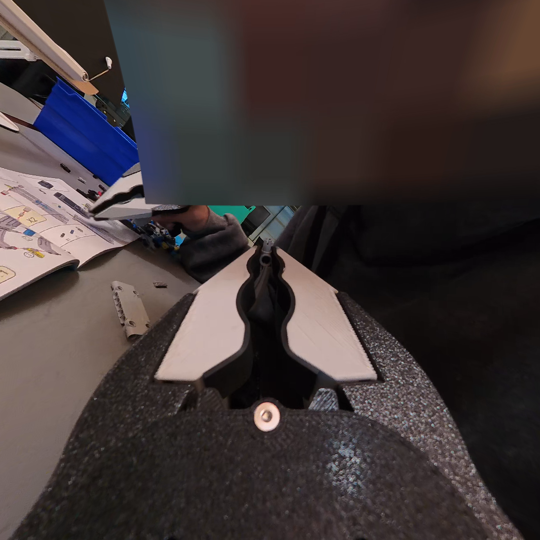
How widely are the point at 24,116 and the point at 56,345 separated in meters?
0.576

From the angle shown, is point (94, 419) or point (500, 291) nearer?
point (94, 419)

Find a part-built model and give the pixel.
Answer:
[159,233]

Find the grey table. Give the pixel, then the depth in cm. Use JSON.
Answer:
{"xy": [58, 365], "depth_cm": 13.2}

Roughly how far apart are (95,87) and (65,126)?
112mm

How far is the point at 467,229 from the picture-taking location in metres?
0.170

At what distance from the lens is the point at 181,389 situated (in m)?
0.061

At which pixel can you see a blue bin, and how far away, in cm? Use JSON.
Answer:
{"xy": [84, 128], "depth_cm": 45.0}

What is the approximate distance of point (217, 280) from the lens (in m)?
0.102

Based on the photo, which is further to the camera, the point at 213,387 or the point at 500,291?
the point at 500,291

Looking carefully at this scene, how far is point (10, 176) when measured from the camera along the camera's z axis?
0.227 meters

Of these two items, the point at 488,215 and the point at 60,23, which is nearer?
the point at 488,215

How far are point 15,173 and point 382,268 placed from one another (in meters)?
0.412

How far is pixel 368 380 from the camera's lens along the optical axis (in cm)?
6.3

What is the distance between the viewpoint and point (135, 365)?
0.218 ft

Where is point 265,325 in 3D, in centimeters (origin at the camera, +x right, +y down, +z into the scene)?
(-0.7, 9.2, 37.3)

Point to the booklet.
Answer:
(44, 233)

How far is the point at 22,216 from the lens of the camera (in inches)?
7.71

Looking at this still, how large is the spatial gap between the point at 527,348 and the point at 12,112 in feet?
2.489

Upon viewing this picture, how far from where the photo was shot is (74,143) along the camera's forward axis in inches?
17.99

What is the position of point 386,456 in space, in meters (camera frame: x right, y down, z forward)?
(0.023, 0.037, 0.045)
